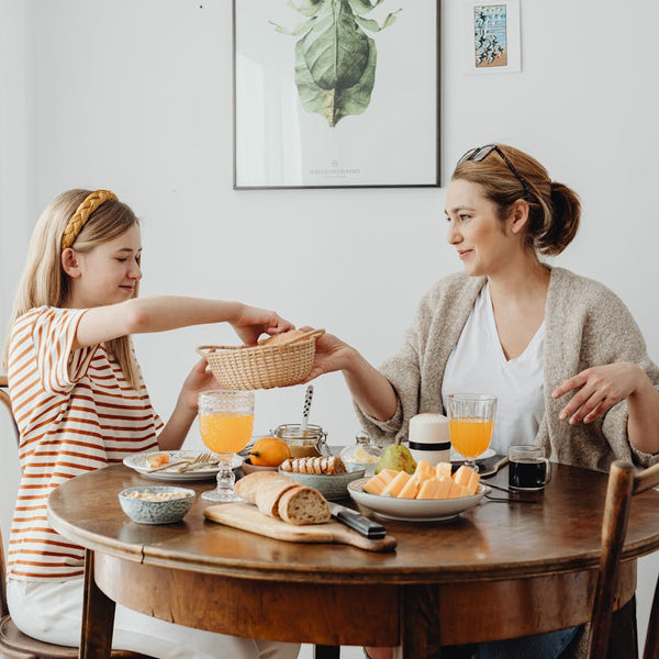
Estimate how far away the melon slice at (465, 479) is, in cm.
135.7
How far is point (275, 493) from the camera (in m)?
1.29
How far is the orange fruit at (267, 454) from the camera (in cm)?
166.8
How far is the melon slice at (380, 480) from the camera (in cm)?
136.1
